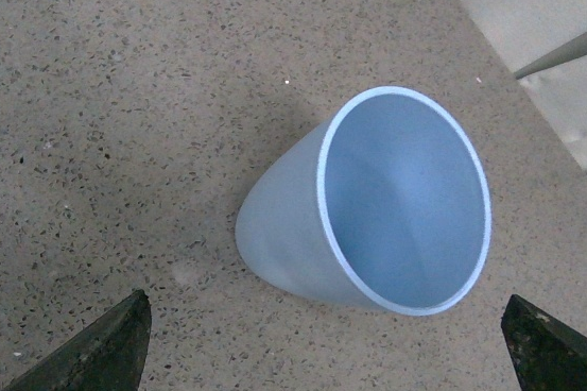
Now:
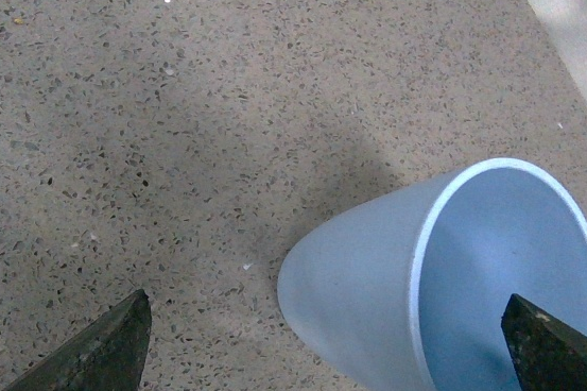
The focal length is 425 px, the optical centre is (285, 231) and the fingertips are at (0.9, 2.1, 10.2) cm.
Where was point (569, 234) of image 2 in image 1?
[455, 148]
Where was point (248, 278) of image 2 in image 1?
[209, 232]
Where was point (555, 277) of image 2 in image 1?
[452, 187]
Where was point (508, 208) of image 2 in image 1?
[406, 134]
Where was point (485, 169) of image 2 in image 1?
[369, 97]
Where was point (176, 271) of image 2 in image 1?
[144, 230]
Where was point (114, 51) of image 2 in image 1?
[64, 43]
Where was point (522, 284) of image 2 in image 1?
[431, 199]
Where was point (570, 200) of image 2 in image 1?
[450, 118]
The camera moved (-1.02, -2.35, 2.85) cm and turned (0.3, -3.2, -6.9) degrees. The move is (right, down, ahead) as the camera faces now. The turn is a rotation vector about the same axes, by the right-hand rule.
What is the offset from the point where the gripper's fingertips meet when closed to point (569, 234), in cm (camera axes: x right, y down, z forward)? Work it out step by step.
Same point in image 1: (455, 148)
Lens distortion: small
Without the rotation = (455, 148) rotated by (-0.3, 3.2, 6.9) degrees = (492, 171)
Parallax in x = 492 - 569 = -77 px
Pixels from centre = 492 - 285 = 207 px
Depth = (focal length * move right - pixels from centre * move ahead) / parallax = (425 * (-1.02) - 207 * 2.85) / (-77) = (-433.5 - 589.95) / (-77) = -1023.45 / (-77) = 13.3 cm
Right of the camera = (x - centre x) * depth / focal length = (569 - 285) * 13.3 / 425 = 8.9 cm
Down from the camera = (y - centre y) * depth / focal length = (234 - 231) * 13.3 / 425 = 0.1 cm
From the fingertips = (right, down, depth) - fingertips = (8.9, 0.1, 13.3) - (0.9, 2.1, 10.2) = (8.0, -2.0, 3.1) cm
Between the fingers? no
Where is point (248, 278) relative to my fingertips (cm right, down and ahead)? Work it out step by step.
Same point in image 1: (209, 232)
Lens distortion: small
Without the rotation = (209, 232) rotated by (-0.3, 3.2, 6.9) degrees = (234, 227)
Parallax in y = 227 - 278 = -51 px
Pixels from centre = 227 - 231 = -4 px
Depth = (focal length * move down - pixels from centre * move ahead) / parallax = (425 * (-2.35) - (-4) * 2.85) / (-51) = (-998.75 - (-11.4)) / (-51) = -987.35 / (-51) = 19.4 cm
Right of the camera = (x - centre x) * depth / focal length = (248 - 285) * 19.4 / 425 = -1.7 cm
Down from the camera = (y - centre y) * depth / focal length = (278 - 231) * 19.4 / 425 = 2.1 cm
From the fingertips = (right, down, depth) - fingertips = (-1.7, 2.1, 19.4) - (0.9, 2.1, 10.2) = (-2.6, 0.0, 9.2) cm
Between the fingers? no
